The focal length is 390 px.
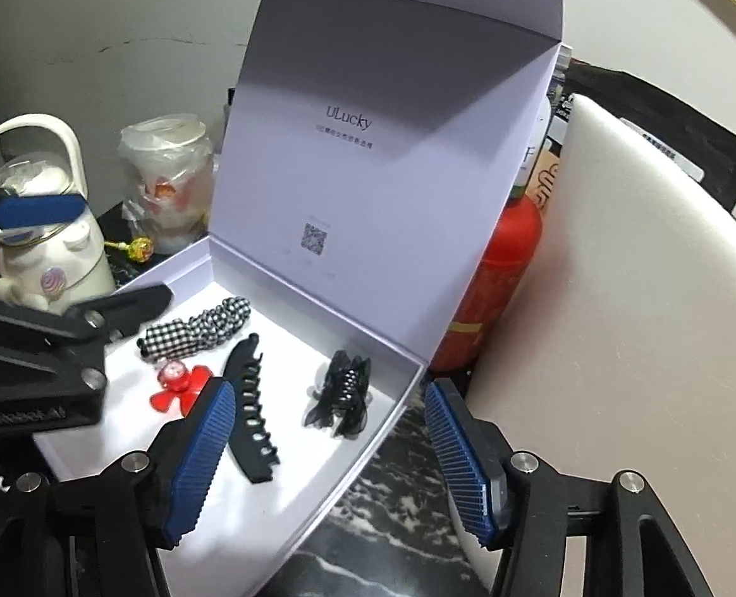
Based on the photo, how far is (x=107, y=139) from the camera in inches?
22.71

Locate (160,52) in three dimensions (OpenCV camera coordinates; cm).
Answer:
(-30.9, -37.7, 44.4)

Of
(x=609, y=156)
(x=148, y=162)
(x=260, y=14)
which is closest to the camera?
(x=609, y=156)

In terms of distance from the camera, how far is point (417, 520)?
240 mm

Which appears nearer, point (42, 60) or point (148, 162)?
point (148, 162)

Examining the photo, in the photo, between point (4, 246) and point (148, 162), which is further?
point (148, 162)

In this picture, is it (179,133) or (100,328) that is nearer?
(100,328)

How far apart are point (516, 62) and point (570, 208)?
0.088m

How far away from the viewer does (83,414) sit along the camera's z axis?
0.092 metres

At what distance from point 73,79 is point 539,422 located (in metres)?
0.891

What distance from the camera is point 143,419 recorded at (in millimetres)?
248

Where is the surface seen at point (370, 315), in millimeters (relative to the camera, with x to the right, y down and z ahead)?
(2, 12, 275)

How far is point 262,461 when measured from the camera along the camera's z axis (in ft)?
0.765

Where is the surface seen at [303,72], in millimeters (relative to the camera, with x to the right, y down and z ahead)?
(-43, -159, 237)

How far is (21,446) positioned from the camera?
0.196 metres

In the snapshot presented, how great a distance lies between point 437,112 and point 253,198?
0.524ft

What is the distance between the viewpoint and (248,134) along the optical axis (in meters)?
0.275

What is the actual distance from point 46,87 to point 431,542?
1023mm

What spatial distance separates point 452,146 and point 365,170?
0.059 m

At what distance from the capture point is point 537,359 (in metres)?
0.197

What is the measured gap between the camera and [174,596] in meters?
0.166

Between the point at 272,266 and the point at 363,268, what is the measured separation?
0.083 m

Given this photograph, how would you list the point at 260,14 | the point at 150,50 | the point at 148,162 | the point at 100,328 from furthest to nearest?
the point at 150,50 → the point at 148,162 → the point at 260,14 → the point at 100,328
